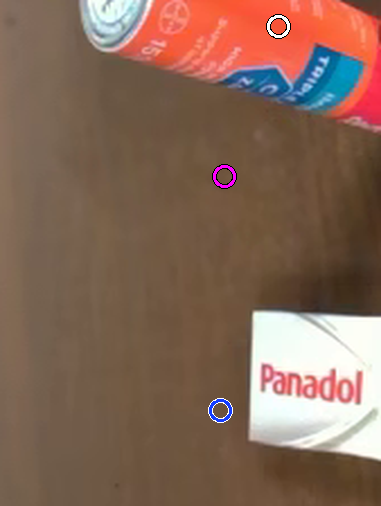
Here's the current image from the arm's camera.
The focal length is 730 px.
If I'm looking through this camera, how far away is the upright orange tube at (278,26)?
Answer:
18.1 centimetres.
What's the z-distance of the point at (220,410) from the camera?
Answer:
33.0 centimetres.
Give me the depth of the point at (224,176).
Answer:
33.7 centimetres.
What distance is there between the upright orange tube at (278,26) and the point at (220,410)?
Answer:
19.3 centimetres.
